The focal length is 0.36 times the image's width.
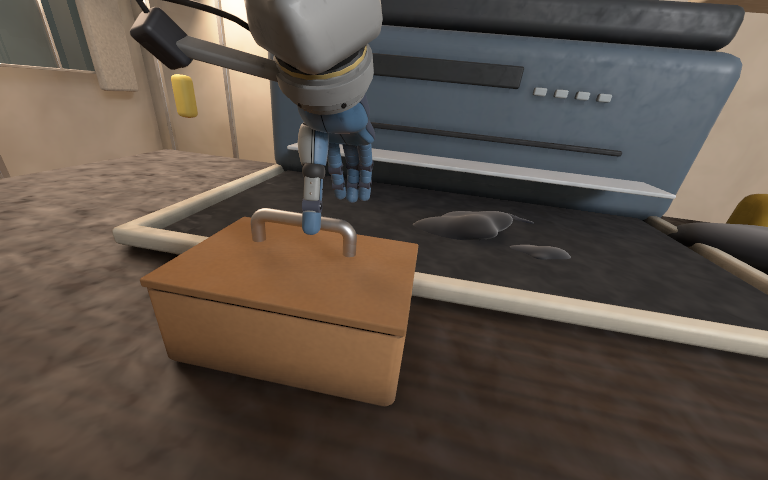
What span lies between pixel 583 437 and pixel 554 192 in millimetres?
711

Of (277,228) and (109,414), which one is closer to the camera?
(109,414)

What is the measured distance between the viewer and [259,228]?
1.015 feet

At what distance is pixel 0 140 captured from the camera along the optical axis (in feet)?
5.806

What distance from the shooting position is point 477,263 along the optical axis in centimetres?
51.5

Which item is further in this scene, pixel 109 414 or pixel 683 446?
pixel 683 446

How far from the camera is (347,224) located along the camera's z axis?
0.965 feet

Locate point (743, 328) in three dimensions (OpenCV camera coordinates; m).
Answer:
(0.475, 0.117, 0.394)

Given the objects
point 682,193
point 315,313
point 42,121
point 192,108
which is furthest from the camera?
point 682,193

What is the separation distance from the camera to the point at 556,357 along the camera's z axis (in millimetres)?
364

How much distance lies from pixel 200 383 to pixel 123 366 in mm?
84

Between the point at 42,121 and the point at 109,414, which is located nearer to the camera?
the point at 109,414

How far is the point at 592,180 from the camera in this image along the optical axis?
71.2cm

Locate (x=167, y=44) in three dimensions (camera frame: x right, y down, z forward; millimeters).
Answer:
(-121, -109, 167)

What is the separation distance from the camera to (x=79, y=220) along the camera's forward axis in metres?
0.564

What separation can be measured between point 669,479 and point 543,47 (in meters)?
0.819

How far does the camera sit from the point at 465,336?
0.381 m

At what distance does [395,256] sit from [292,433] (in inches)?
7.66

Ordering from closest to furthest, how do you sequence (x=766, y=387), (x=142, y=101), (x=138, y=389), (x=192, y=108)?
(x=138, y=389), (x=766, y=387), (x=192, y=108), (x=142, y=101)

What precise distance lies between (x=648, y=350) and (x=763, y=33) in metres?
2.851

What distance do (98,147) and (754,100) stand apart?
4.679m

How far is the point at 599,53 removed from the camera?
2.295 feet

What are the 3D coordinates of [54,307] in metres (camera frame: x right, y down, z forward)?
(-0.398, 0.081, 0.360)
